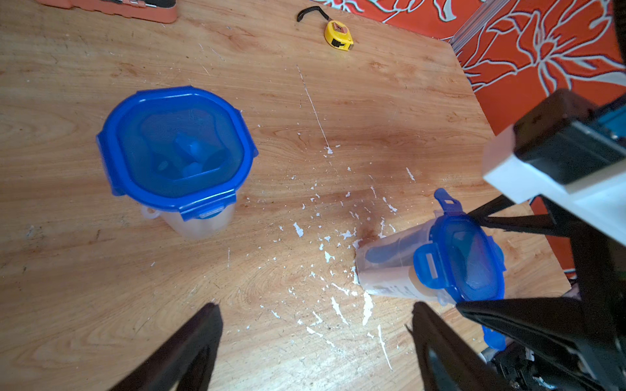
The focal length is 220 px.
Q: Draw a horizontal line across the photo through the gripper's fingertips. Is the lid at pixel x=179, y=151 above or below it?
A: above
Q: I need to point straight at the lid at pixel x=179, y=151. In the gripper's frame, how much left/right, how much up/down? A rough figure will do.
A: left: 9 centimeters / up: 5 centimeters
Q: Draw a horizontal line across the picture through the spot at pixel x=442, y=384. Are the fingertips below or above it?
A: above
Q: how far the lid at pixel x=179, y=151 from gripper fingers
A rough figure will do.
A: 12 centimeters
